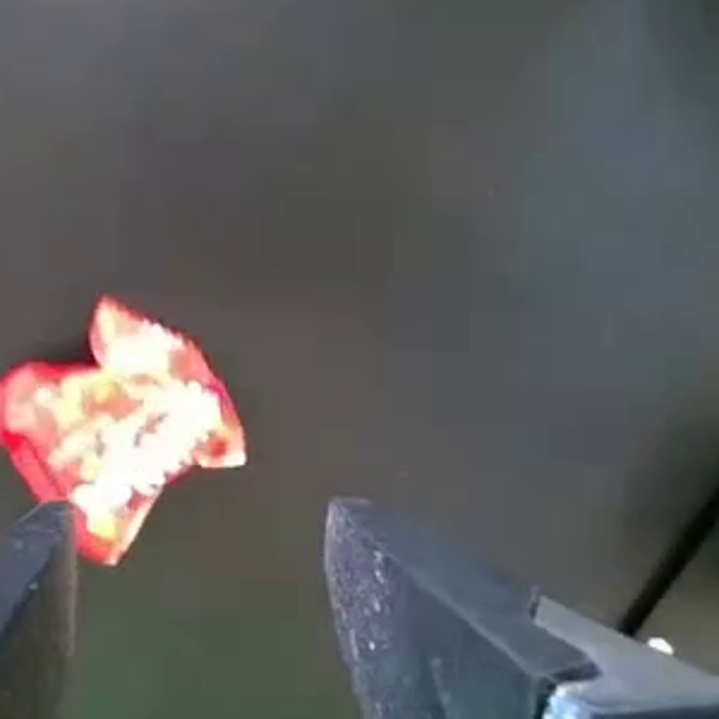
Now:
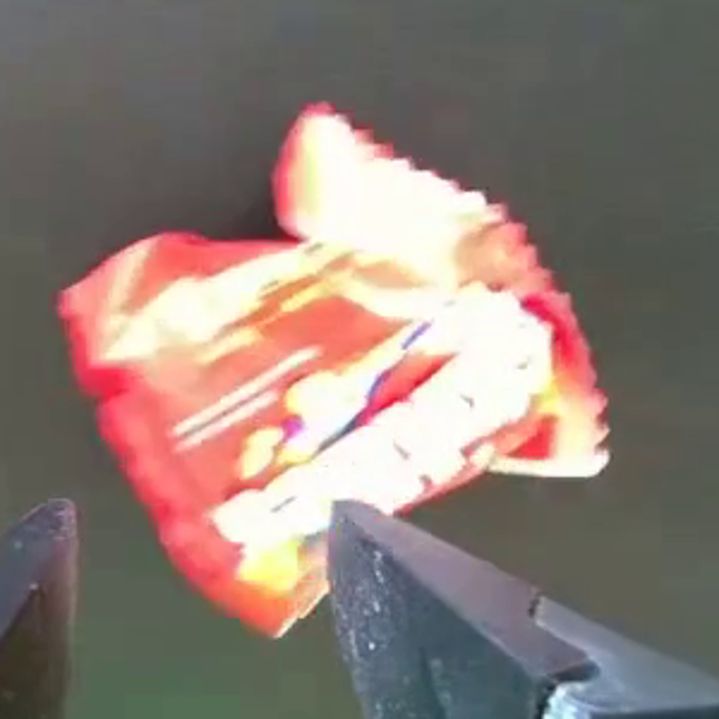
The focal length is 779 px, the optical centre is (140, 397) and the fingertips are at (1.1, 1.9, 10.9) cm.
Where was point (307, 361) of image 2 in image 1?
[106, 421]
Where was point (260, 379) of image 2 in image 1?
[86, 431]
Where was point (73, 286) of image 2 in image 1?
out of view
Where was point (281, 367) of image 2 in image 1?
[95, 425]
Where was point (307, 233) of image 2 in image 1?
[104, 361]
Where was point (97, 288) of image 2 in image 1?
[3, 391]
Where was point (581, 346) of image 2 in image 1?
[230, 404]
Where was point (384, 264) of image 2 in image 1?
[139, 374]
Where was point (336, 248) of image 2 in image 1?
[117, 367]
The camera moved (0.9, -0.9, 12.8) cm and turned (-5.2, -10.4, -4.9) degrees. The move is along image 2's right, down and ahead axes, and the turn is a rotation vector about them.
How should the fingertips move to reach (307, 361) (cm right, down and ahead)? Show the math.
Same point in image 1: (106, 421)
Lens distortion: small
Corrected for the turn = (106, 421) rotated by (5.2, 10.4, 4.9) degrees = (249, 353)
Parallax in x = 249 - 307 = -58 px
Pixels from centre = 249 - 140 = 109 px
Depth = (focal length × move right - pixels from centre × move ahead) / parallax = (779 × 0.9 - 109 × 12.8) / (-58) = (701.1 - 1395.2) / (-58) = -694.1 / (-58) = 12.0 cm
Right of the camera = (x - centre x) × depth / focal length = (307 - 140) × 12.0 / 779 = 2.6 cm
Down from the camera = (y - centre y) × depth / focal length = (361 - 397) × 12.0 / 779 = -0.6 cm
From the fingertips = (right, down, depth) - fingertips = (2.6, -0.6, 12.0) - (1.1, 1.9, 10.9) = (1.5, -2.5, 1.1) cm
Between the fingers? no
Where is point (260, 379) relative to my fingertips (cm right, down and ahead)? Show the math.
Same point in image 1: (86, 431)
Lens distortion: small, but the point shifts too little to triangulate reliably
Depth by eye ≈ 11.4 cm
Right of the camera = (x - centre x) × depth / focal length = (260 - 140) × 11.4 / 779 = 1.8 cm
Down from the camera = (y - centre y) × depth / focal length = (379 - 397) × 11.4 / 779 = -0.3 cm
From the fingertips = (right, down, depth) - fingertips = (1.8, -0.3, 11.4) - (1.1, 1.9, 10.9) = (0.7, -2.2, 0.5) cm
Between the fingers? no
